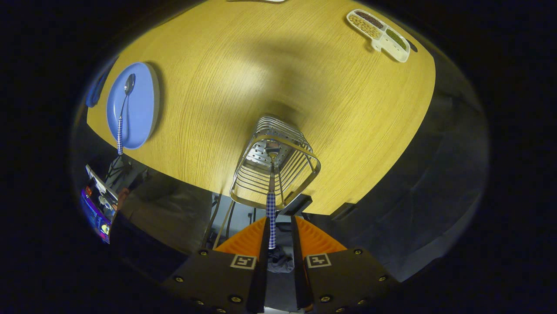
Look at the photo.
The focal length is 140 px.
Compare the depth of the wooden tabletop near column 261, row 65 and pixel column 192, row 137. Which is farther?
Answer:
Pixel column 192, row 137.
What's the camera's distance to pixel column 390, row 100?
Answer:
19.2 cm.
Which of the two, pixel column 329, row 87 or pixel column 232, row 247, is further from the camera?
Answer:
Pixel column 329, row 87.
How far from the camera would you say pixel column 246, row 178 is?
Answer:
28.3 cm.
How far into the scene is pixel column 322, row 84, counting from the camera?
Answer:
18.2 cm.
